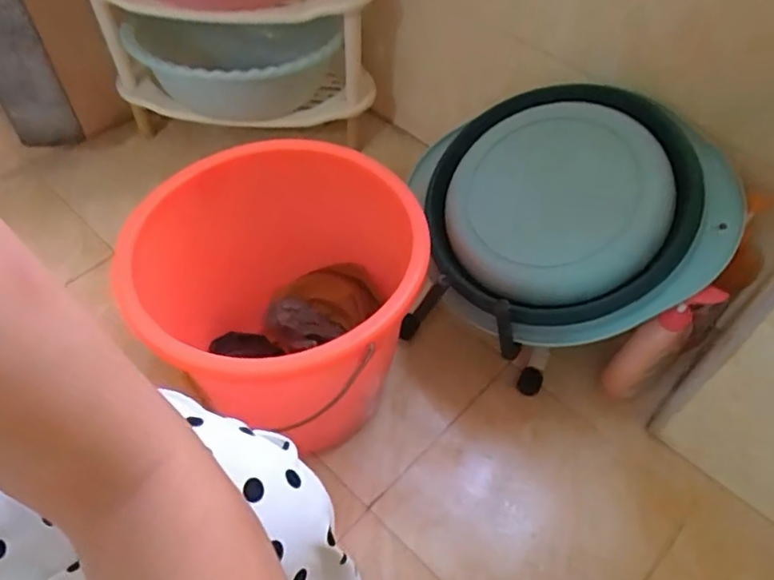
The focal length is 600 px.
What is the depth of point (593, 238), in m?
0.714
